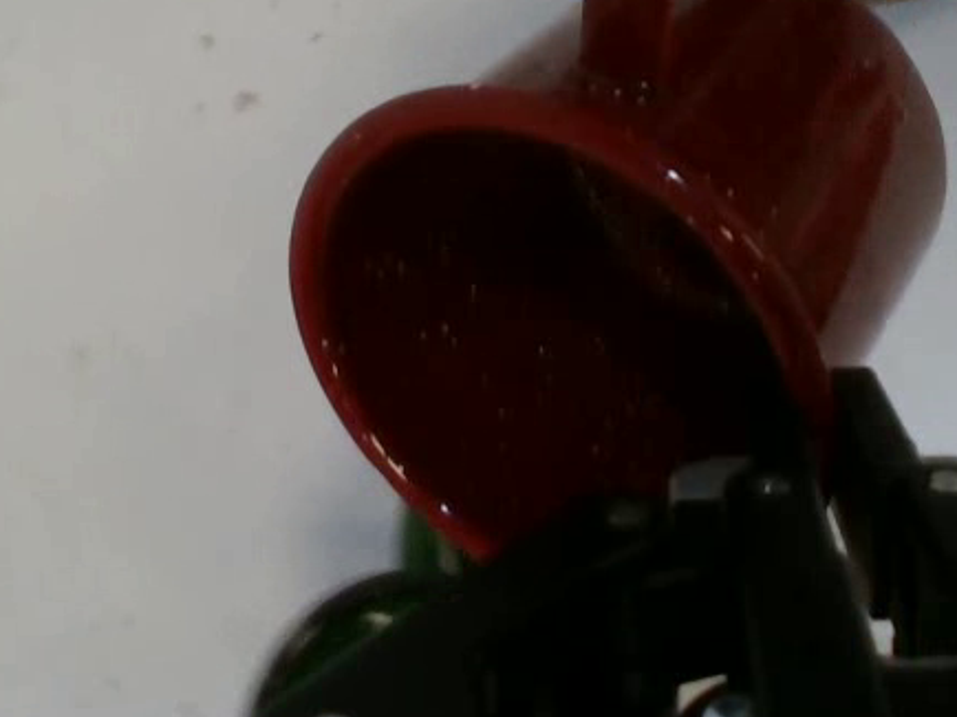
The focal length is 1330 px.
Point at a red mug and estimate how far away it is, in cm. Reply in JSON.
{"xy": [561, 263], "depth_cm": 24.8}
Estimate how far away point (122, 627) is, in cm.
42.5
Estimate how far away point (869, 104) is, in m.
0.201
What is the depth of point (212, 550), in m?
0.425
